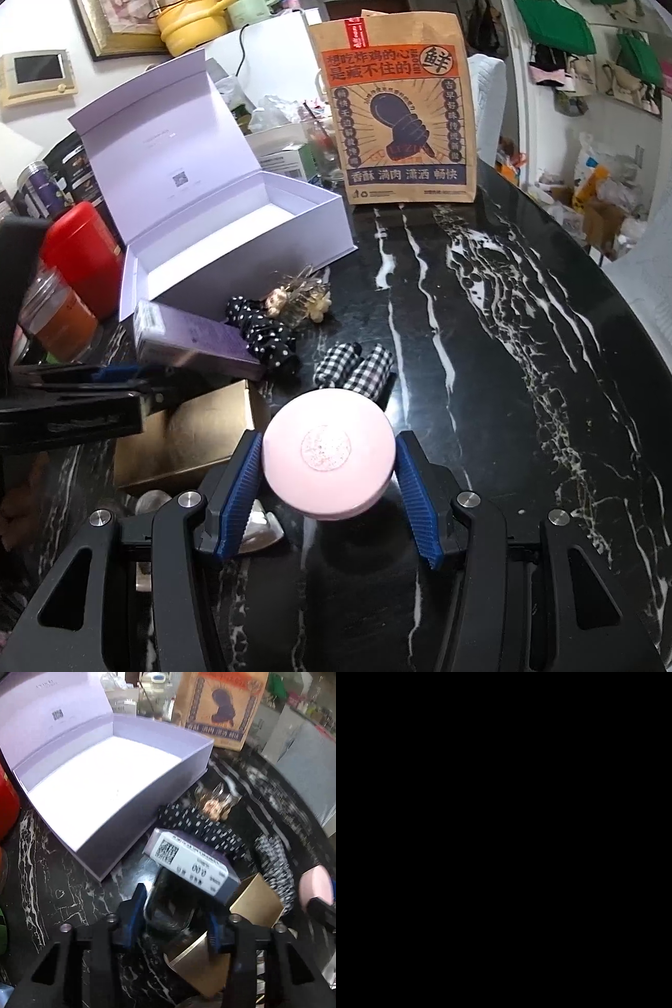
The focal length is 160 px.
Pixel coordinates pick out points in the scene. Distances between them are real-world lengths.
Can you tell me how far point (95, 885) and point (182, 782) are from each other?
0.147 metres

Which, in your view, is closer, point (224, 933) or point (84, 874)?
point (224, 933)

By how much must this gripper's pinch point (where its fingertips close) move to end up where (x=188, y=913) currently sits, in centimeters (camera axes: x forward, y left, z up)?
(-3.1, -1.1, -0.9)

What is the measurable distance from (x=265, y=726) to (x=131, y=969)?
94.10 inches

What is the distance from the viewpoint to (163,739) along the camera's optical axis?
23.1 centimetres

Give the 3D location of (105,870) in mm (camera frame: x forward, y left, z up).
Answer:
(137, 58, -28)

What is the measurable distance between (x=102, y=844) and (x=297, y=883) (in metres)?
0.233

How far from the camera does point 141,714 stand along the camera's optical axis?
0.313 m

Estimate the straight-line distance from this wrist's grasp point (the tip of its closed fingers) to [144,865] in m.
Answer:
0.037

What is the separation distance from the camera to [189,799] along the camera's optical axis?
0.656 feet

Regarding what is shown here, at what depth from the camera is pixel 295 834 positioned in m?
0.197

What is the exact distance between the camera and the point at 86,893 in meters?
0.130

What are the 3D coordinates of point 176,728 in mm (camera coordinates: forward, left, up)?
(204, -12, 177)

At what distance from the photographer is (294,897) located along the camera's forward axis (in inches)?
5.67

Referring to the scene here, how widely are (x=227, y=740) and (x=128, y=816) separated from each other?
0.980 ft

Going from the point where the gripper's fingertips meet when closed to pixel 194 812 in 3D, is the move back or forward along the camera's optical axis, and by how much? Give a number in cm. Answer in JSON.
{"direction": "forward", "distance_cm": 2.7}

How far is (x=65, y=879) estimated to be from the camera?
0.436 feet

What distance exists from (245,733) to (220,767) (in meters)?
0.133

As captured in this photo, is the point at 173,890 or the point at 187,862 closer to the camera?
the point at 187,862

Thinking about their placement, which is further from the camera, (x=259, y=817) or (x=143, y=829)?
(x=259, y=817)

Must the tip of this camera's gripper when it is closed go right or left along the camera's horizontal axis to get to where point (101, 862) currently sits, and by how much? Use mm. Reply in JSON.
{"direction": "left", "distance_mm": 59}

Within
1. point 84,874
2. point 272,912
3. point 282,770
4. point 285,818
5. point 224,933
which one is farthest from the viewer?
point 282,770

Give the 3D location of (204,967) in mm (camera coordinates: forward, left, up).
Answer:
(78, -24, -84)

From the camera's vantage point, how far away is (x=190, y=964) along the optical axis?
7.8cm

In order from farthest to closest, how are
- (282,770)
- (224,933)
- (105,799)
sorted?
(282,770)
(105,799)
(224,933)

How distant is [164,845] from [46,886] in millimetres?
142

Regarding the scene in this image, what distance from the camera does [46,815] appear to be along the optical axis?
0.163 m
